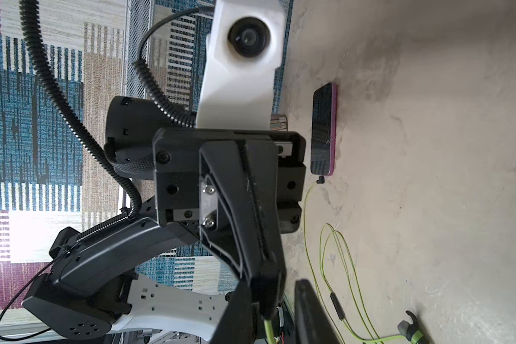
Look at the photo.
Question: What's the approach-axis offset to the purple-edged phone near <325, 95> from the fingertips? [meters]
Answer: Approximately 0.374 m.

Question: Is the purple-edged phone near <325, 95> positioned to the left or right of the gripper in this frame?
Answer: The purple-edged phone near <325, 95>? right.

